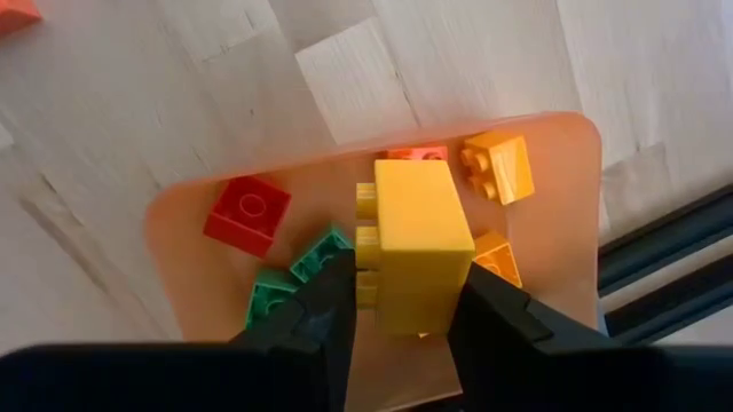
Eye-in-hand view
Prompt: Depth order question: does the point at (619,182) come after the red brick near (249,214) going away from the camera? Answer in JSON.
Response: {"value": true}

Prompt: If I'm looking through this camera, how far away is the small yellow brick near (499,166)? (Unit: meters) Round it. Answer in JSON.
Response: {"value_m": 0.19}

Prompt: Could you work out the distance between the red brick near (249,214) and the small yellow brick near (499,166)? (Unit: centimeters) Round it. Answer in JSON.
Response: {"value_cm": 13}

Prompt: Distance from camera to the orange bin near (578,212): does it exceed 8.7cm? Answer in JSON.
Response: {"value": true}

